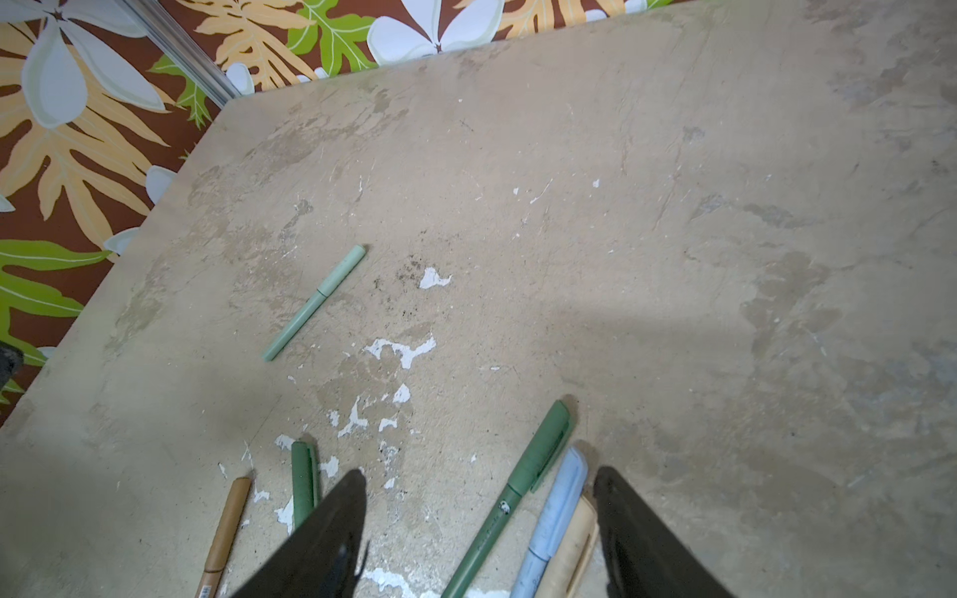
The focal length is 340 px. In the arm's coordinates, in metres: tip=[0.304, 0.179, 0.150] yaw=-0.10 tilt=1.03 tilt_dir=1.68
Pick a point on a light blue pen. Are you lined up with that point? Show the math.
Light blue pen: pixel (544, 533)
Going straight down, the gripper lands at: (544, 497)
Error right in the picture: about -0.002 m
Error up in the picture: about -0.016 m
Picture right, in the arm's axes = (cos(yaw), sin(yaw)) = (cos(-0.10), sin(-0.10)) = (0.995, -0.100)
Picture up, in the arm's axes = (-sin(yaw), cos(yaw)) = (0.100, 0.995)
Move = error right * picture right + error up * picture up = -0.002 * (0.995, -0.100) + (-0.016) * (0.100, 0.995) = (-0.004, -0.016) m
Goal = tip + move = (0.304, 0.179) + (-0.004, -0.016) = (0.300, 0.163) m
Length of the move = sqrt((-0.004)^2 + (-0.016)^2) = 0.016 m
Lined up (within 0.02 m)? 0.016 < 0.02, so yes
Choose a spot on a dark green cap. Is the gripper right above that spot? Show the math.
Dark green cap: pixel (544, 440)
Going straight down, the gripper lands at: (544, 497)
Error right in the picture: about 0.003 m
Error up in the picture: about 0.029 m
Picture right, in the arm's axes = (cos(yaw), sin(yaw)) = (cos(-0.10), sin(-0.10)) = (0.995, -0.100)
Picture up, in the arm's axes = (-sin(yaw), cos(yaw)) = (0.100, 0.995)
Move = error right * picture right + error up * picture up = 0.003 * (0.995, -0.100) + 0.029 * (0.100, 0.995) = (0.006, 0.029) m
Goal = tip + move = (0.304, 0.179) + (0.006, 0.029) = (0.310, 0.208) m
Length of the move = sqrt(0.006^2 + 0.029^2) = 0.030 m
Lined up (within 0.02 m)? 0.030 >= 0.02, so no
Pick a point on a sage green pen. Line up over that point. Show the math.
Sage green pen: pixel (313, 303)
Going straight down, the gripper lands at: (544, 497)
Error right in the picture: about -0.209 m
Error up in the picture: about 0.158 m
Picture right, in the arm's axes = (cos(yaw), sin(yaw)) = (cos(-0.10), sin(-0.10)) = (0.995, -0.100)
Picture up, in the arm's axes = (-sin(yaw), cos(yaw)) = (0.100, 0.995)
Move = error right * picture right + error up * picture up = -0.209 * (0.995, -0.100) + 0.158 * (0.100, 0.995) = (-0.192, 0.178) m
Goal = tip + move = (0.304, 0.179) + (-0.192, 0.178) = (0.112, 0.357) m
Length of the move = sqrt((-0.192)^2 + 0.178^2) = 0.262 m
Lined up before moving (within 0.02 m)? 0.262 >= 0.02, so no
